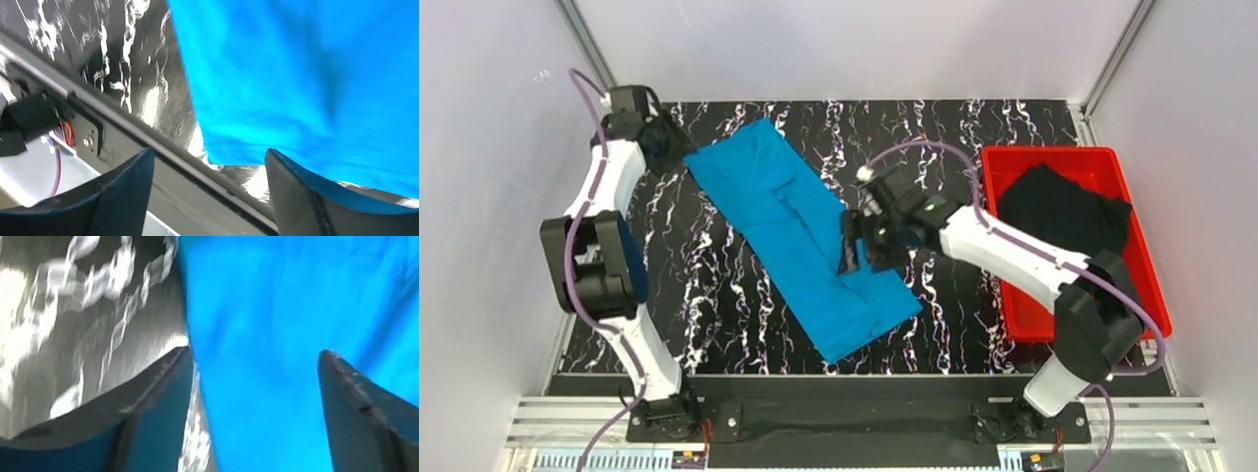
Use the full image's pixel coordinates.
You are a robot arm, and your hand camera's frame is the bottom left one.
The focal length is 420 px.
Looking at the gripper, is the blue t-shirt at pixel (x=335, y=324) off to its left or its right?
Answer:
right
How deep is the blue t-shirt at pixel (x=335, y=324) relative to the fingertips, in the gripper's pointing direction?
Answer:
approximately 0.108 m
